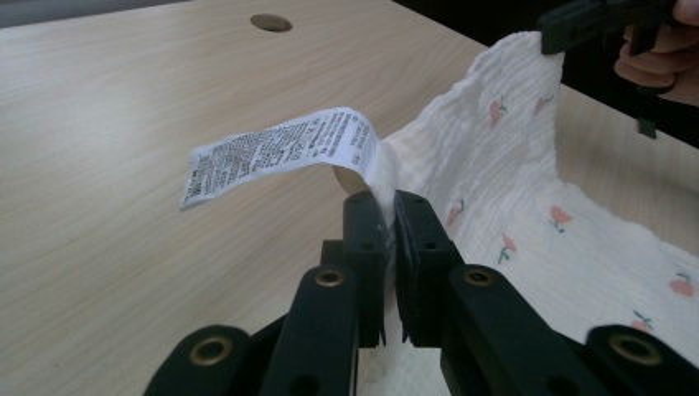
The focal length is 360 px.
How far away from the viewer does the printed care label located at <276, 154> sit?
Somewhere near 12.8 cm.

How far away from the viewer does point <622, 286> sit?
Somewhere near 24.5 cm.

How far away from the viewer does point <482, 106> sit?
Somewhere near 21.8 cm.

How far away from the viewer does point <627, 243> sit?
Somewhere near 27.3 cm.

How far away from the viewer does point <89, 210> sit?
Somewhere near 20.5 cm.

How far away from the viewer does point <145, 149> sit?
Somewhere near 24.6 cm.

